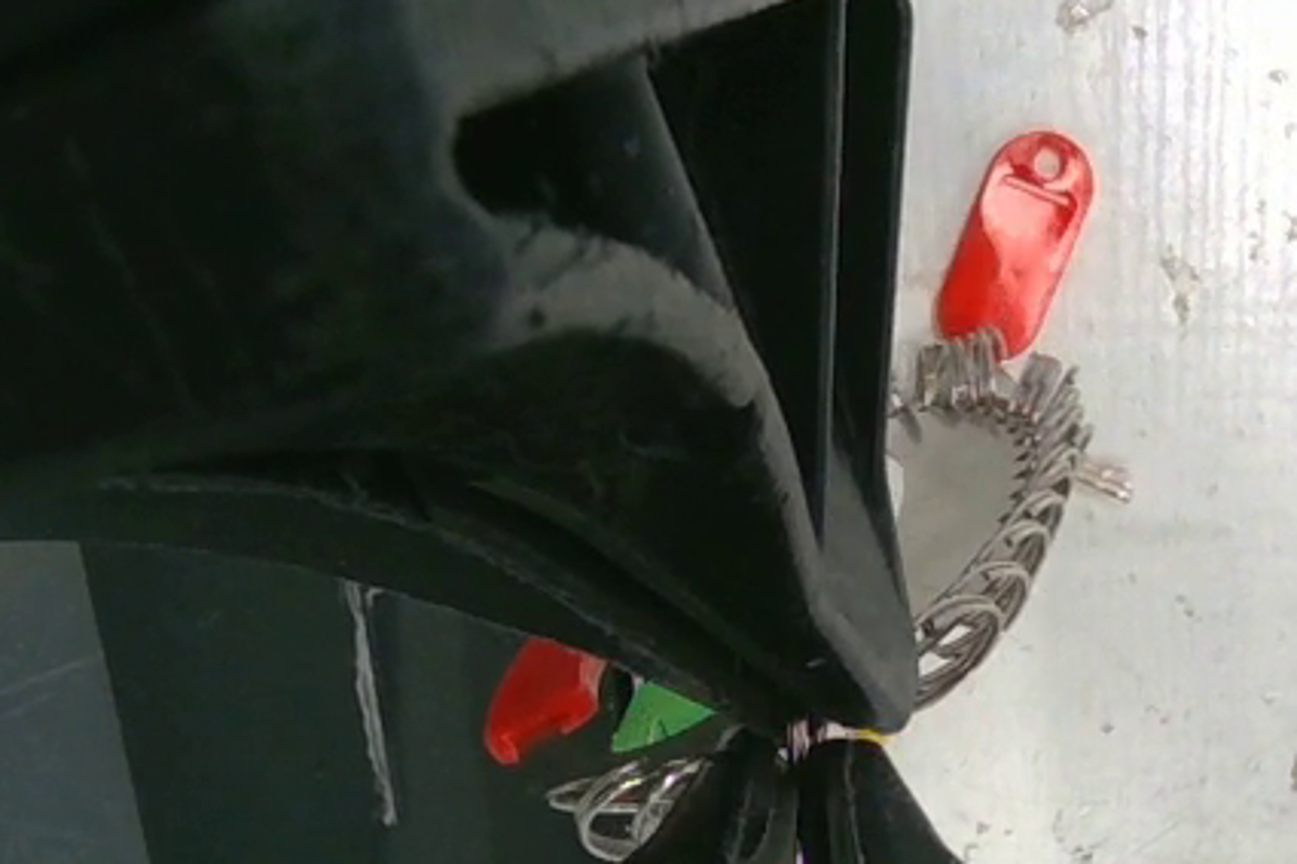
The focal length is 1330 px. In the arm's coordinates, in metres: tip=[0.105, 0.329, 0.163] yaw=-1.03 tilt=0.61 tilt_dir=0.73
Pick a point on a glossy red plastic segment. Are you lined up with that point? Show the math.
Glossy red plastic segment: at (1036, 193)
Where the gripper would land if lowered straight down: (896, 479)
Gap right in the image ≈ 0.029 m
Gap up in the image ≈ 0.062 m
Image right, in the arm's axes = (cos(yaw), sin(yaw)) = (cos(-1.03), sin(-1.03)) = (0.515, -0.857)
Image up, in the arm's axes = (-sin(yaw), cos(yaw)) = (0.857, 0.515)
Move = gap right * image right + gap up * image up = 0.029 * (0.515, -0.857) + 0.062 * (0.857, 0.515) = (0.068, 0.007) m
New position = tip + move = (0.105, 0.329) + (0.068, 0.007) = (0.173, 0.336) m
Distance to move = sqrt(0.068^2 + 0.007^2) = 0.068 m
Lined up (within 0.02 m)? 0.068 >= 0.02, so no
